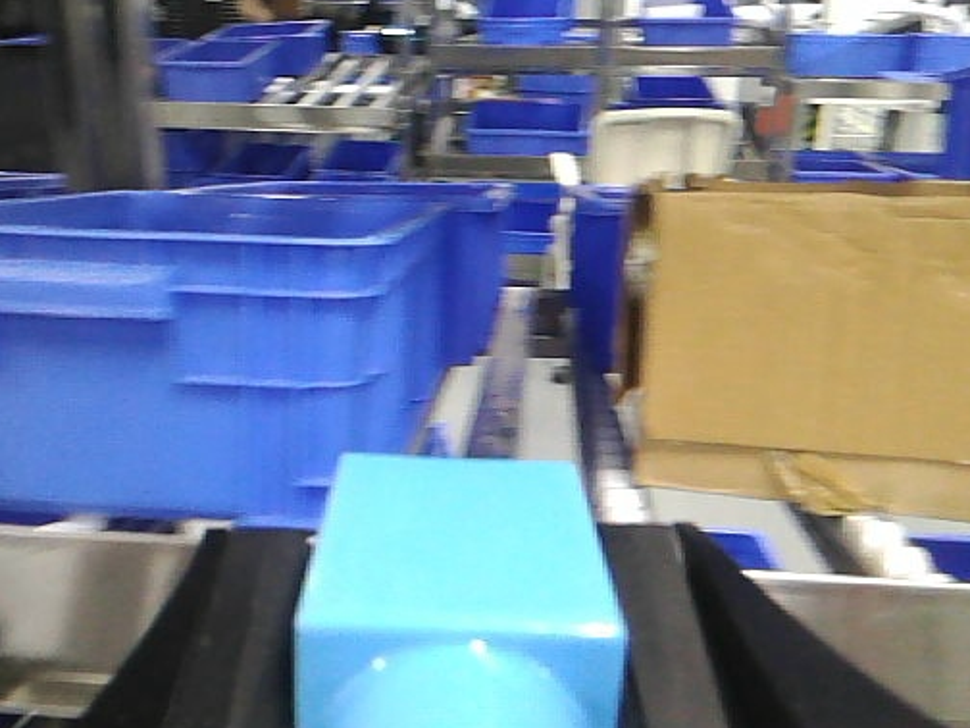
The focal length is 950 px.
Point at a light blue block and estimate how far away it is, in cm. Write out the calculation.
Pixel: (460, 632)
Edge pixels: (297, 642), (624, 642)
Span in pixels = 624 − 297 = 327 px
True span ≈ 3.0 cm
Depth = focal length × true span ÷ span in pixels = 950 × 3.0 ÷ 327 = 8.7 cm
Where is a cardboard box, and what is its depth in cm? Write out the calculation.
Pixel: (867, 330)
Edge pixels: (849, 490), (860, 191)
Span in pixels = √((860 − 849)² + (490 − 191)²) = 299 px
True span ≈ 16.6 cm
Depth = focal length × true span ÷ span in pixels = 950 × 16.6 ÷ 299 = 52.7 cm
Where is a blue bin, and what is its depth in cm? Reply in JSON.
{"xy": [127, 353], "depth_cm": 48.6}
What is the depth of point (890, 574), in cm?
45.3
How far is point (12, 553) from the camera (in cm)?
49.1
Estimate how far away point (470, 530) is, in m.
0.103
